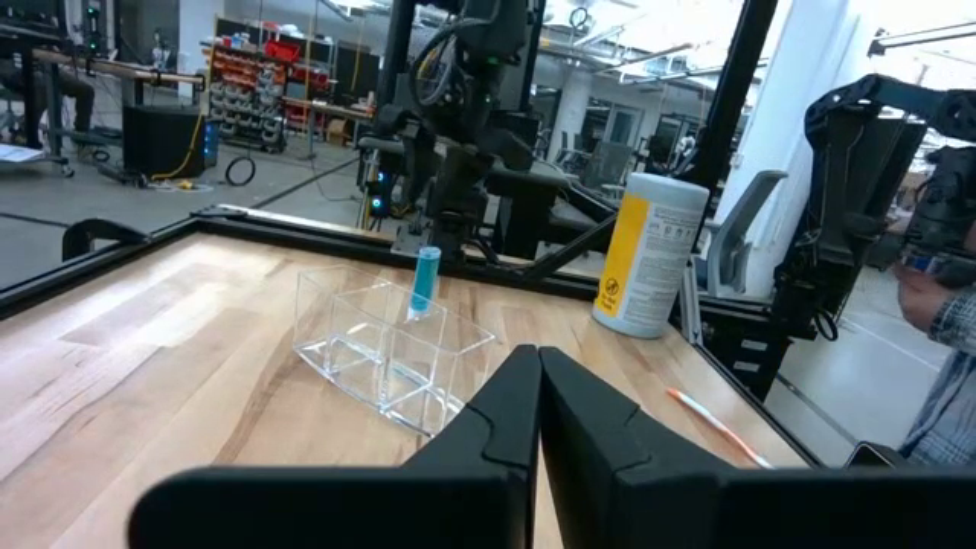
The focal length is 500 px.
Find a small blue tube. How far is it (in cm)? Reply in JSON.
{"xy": [429, 258], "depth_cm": 44.5}
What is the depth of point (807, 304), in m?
0.833
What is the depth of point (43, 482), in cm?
23.6
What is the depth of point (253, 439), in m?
0.287
